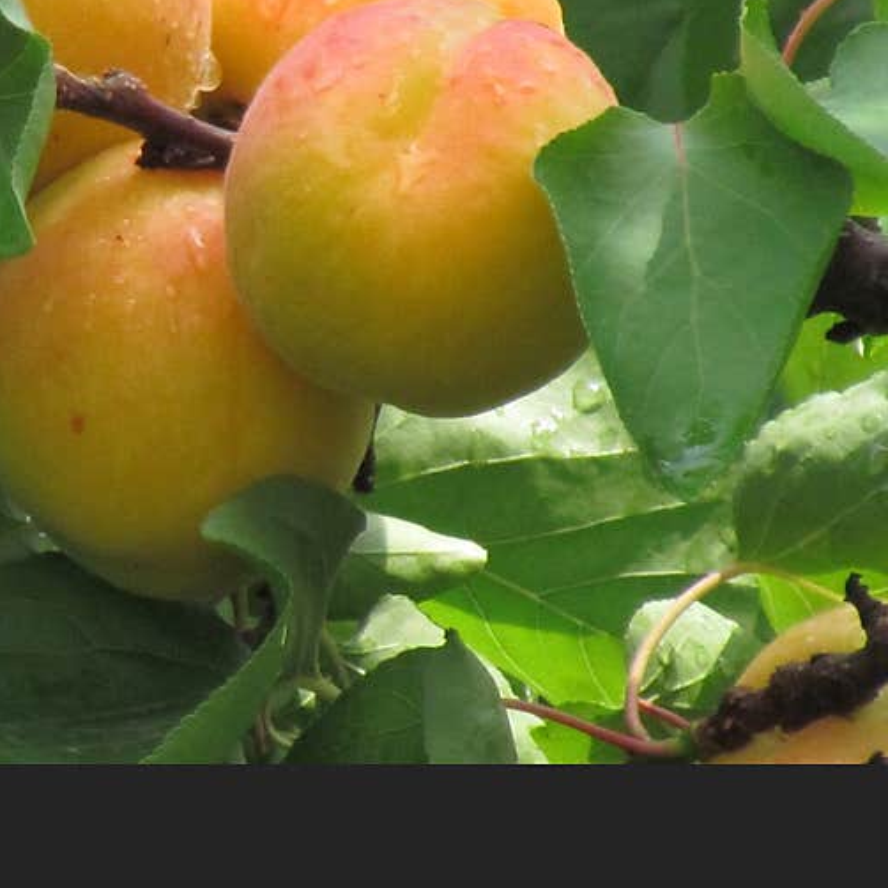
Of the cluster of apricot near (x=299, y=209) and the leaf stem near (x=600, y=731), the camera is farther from the leaf stem.
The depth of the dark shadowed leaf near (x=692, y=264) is 34.6 cm.
